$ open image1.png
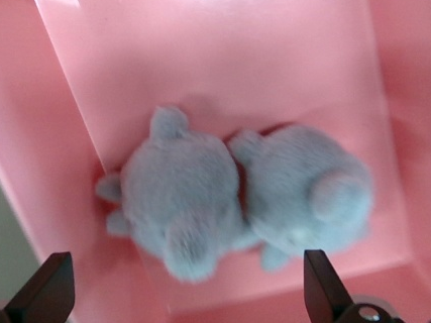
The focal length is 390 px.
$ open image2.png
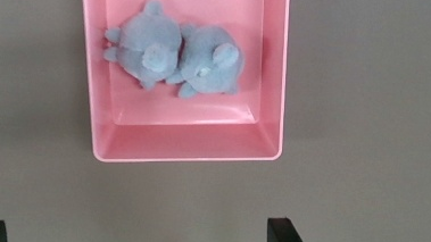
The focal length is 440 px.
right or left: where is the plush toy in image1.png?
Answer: right
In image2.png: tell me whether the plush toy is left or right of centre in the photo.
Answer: left
